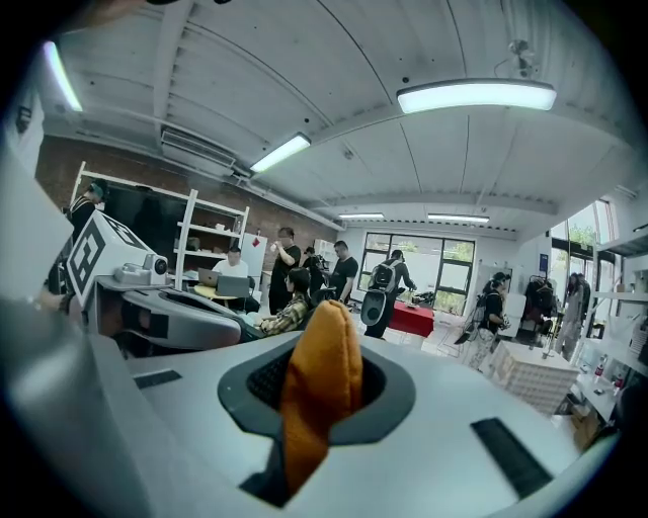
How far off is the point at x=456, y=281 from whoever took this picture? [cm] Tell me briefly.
The camera is 349 cm from the point at x=456, y=281.
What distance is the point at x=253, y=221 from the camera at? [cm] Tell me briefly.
Maybe 333 cm.
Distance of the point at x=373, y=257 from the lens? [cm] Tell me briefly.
Looks like 483 cm.
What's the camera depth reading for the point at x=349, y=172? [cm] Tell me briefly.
246 cm.
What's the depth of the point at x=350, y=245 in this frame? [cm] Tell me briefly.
Somewhere near 515 cm.
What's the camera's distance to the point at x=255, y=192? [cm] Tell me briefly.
Around 301 cm.
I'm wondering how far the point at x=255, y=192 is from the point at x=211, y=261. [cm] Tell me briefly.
Just about 171 cm.
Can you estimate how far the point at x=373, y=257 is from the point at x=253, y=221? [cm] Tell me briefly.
Just about 367 cm.
